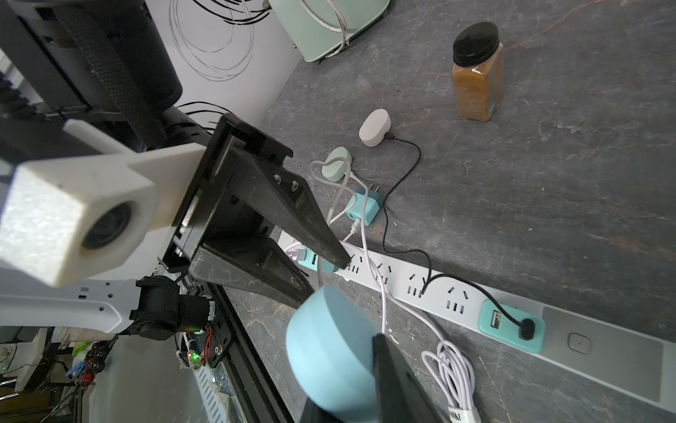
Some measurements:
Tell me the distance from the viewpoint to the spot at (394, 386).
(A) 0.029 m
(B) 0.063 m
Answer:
B
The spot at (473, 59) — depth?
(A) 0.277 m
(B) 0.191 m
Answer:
A
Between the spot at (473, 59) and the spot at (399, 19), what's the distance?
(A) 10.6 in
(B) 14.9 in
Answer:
B
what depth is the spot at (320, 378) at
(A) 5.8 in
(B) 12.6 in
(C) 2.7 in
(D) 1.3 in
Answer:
C
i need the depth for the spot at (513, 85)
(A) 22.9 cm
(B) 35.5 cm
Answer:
B
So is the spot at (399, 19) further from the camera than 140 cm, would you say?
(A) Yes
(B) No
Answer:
B
